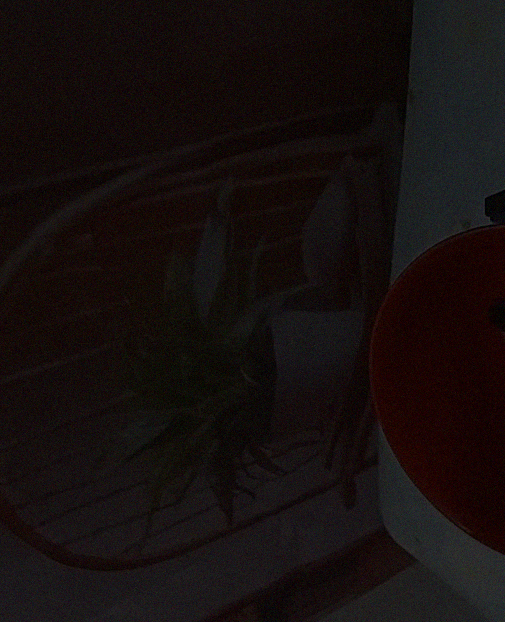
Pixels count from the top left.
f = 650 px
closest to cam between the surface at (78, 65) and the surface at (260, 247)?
The surface at (78, 65) sits closer.
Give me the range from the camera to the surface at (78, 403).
Around 461 mm.
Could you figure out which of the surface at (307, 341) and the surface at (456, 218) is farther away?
Looks like the surface at (307, 341).
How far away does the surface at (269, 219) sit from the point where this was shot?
Close to 463 mm.
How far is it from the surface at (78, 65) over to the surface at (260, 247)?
It comes to 190 mm.
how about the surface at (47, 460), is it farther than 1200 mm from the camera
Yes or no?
No.
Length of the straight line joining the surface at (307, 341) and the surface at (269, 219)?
Close to 123 mm.
